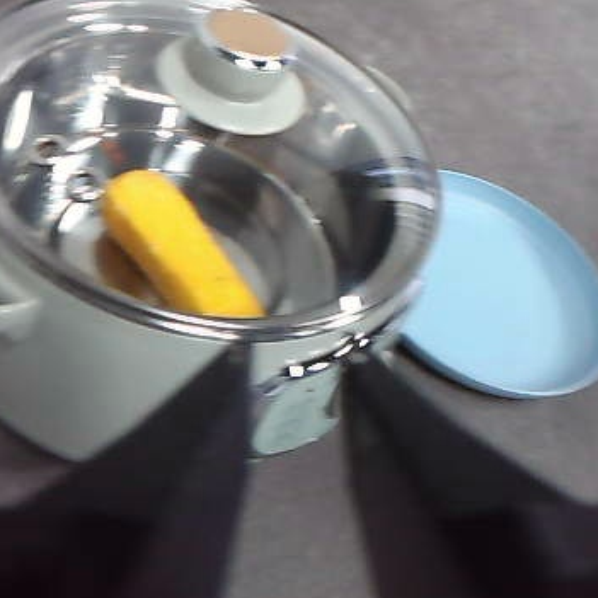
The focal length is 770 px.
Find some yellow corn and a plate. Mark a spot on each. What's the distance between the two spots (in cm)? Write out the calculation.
Yellow corn: at (150, 217), depth: about 39.6 cm
Plate: at (513, 316), depth: about 54.5 cm
Gap across the image: about 23.9 cm
Depth gap = 54.5 - 39.6 = 14.9 cm
Distance = sqrt(gap across the image^2 + depth gap^2) = sqrt(23.9^2 + 14.9^2) = 28.2 cm
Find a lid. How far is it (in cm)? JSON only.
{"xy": [89, 82], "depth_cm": 40.6}
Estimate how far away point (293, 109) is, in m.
0.356
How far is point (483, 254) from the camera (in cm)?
58.1
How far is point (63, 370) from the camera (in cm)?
31.4
